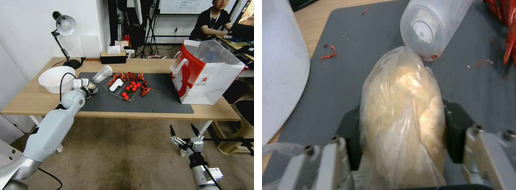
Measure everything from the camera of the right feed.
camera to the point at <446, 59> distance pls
169 mm from the camera.
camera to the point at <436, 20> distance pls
134 mm from the camera.
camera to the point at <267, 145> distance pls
140 mm from the camera.
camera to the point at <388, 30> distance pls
213 mm from the camera.
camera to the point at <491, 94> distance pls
137 mm from the camera.
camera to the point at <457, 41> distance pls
182 mm from the camera.
